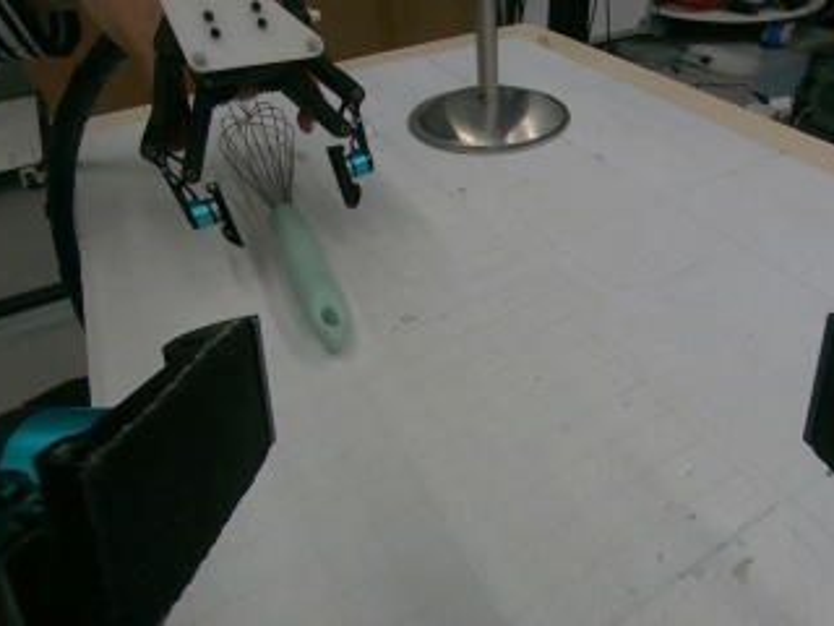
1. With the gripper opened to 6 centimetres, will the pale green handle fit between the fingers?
Yes
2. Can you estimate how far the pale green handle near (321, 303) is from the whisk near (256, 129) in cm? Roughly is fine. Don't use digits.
Thirty centimetres
